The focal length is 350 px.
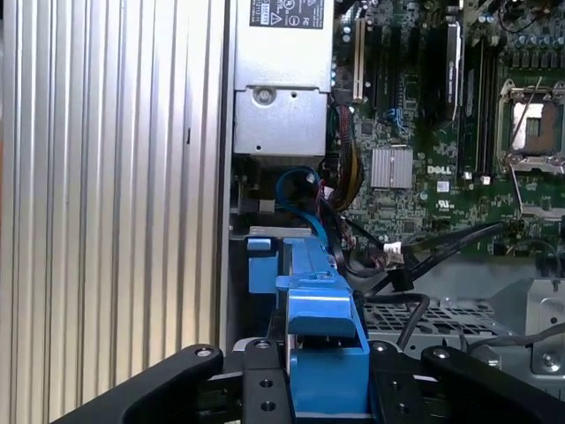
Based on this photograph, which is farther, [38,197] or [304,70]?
[38,197]

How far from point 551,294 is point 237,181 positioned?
28.9cm

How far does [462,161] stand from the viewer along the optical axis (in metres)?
0.37

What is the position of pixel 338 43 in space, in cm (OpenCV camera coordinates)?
(5.9, -18.3, 36.8)

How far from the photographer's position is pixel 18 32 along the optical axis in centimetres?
40.4

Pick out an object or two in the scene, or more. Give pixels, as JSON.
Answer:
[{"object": "loose blue cable", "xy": [314, 223]}]

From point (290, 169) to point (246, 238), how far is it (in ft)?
0.27

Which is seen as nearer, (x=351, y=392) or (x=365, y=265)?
(x=351, y=392)

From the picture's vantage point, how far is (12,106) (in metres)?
0.40

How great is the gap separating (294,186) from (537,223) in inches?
10.94

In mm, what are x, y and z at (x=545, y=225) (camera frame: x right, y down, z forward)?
(289, 11, 380)

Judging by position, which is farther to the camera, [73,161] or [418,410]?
[73,161]

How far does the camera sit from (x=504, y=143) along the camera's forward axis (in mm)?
376

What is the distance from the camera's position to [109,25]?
400mm

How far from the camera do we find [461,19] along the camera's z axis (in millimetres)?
306

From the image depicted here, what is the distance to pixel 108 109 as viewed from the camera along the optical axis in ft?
1.32

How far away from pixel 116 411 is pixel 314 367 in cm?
5.2

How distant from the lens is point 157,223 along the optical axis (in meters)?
0.41
